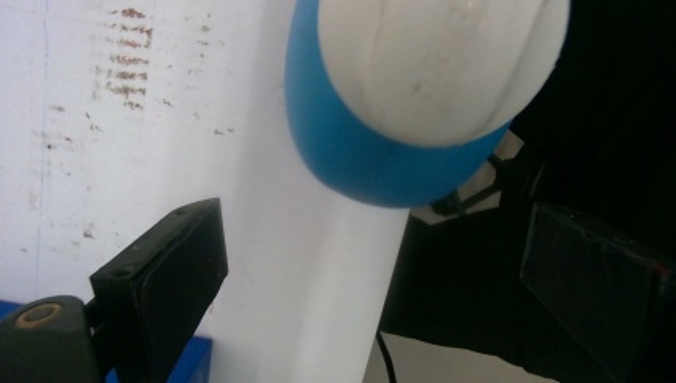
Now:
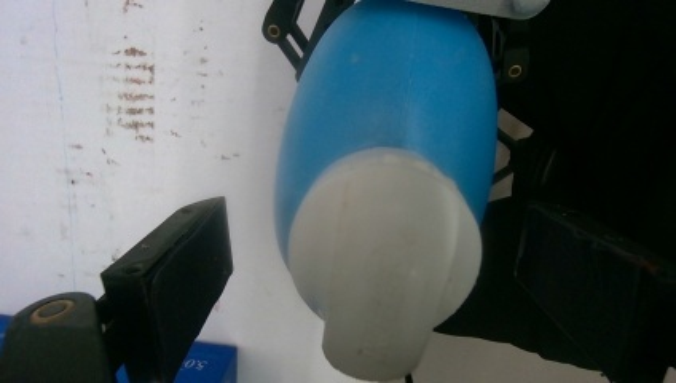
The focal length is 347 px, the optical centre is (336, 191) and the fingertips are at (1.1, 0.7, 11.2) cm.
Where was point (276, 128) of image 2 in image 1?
[275, 105]
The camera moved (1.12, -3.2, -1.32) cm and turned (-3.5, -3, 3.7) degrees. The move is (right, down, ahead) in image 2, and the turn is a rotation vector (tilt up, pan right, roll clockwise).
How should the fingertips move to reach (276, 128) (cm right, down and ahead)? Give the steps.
Match in image 1: (275, 105)
Lens distortion: small
Without the rotation = (275, 105) rotated by (3.5, 3, -3.7) degrees = (287, 87)
Disparity in y = 87 - 128 = -41 px
Pixels from centre = 87 - 191 = -104 px
Depth = (focal length * move down - pixels from centre * move ahead) / disparity = (347 * (-3.2) - (-104) * (-1.32)) / (-41) = (-1110.4 - 137.28) / (-41) = -1247.68 / (-41) = 30.4 cm
Right of the camera = (x - centre x) * depth / focal length = (276 - 336) * 30.4 / 347 = -5.3 cm
Down from the camera = (y - centre y) * depth / focal length = (128 - 191) * 30.4 / 347 = -5.5 cm
Offset = (right, down, depth) - fingertips = (-5.3, -5.5, 30.4) - (1.1, 0.7, 11.2) = (-6.4, -6.2, 19.2) cm
Between the fingers? no
